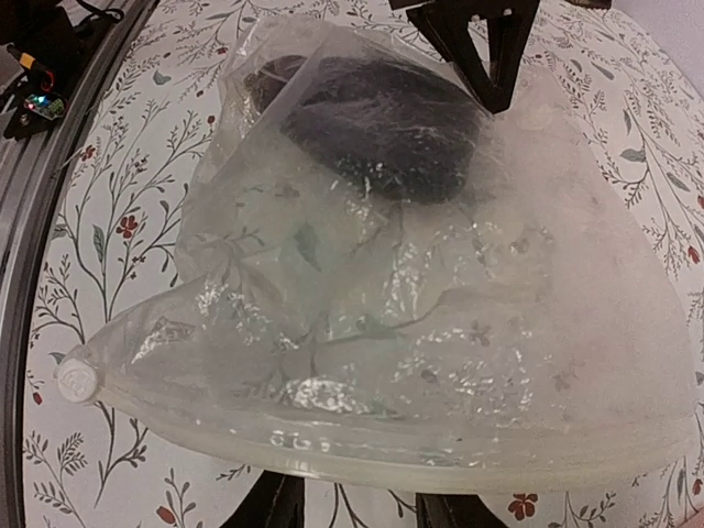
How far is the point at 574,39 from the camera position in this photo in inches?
13.07

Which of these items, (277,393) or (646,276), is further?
(646,276)

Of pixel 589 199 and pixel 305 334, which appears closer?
pixel 305 334

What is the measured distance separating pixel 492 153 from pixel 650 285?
0.473 ft

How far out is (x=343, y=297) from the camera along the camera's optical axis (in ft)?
0.599

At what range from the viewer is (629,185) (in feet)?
0.774

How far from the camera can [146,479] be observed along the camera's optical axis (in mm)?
144

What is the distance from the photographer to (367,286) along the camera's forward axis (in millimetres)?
184

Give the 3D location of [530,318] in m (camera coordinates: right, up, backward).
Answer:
(0.095, -0.030, -0.185)

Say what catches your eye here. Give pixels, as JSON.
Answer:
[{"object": "zip strip", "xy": [363, 464]}]

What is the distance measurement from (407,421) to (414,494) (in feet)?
0.119

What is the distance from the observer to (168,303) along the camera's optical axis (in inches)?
7.08

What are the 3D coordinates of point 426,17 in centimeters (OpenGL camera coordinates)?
(3.7, 12.5, -16.1)

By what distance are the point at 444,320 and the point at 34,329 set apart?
0.243 m

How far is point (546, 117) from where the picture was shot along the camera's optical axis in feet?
0.853

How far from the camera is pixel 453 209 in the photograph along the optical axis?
0.672ft

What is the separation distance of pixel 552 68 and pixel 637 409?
0.995ft

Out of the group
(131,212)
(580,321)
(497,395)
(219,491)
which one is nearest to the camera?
(219,491)
